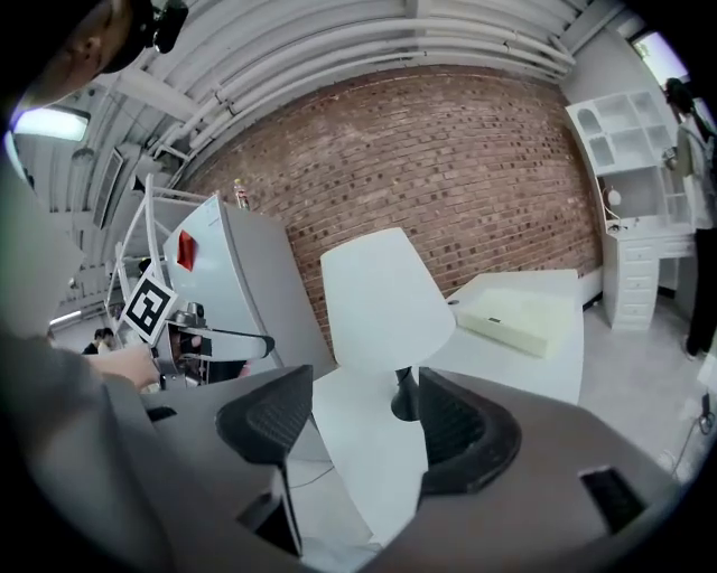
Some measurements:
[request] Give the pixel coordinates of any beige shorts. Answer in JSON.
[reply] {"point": null}
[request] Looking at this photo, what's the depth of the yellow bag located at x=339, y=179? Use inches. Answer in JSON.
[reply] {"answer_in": null}
[request] What depth does the camera see the point at x=371, y=216 at? Use inches. Answer in JSON.
[reply] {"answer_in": 41.5}
[request] Point to a lamp, then give the depth in inches. Answer in JSON.
[reply] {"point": [387, 297], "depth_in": 8.3}
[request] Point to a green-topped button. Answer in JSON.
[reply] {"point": null}
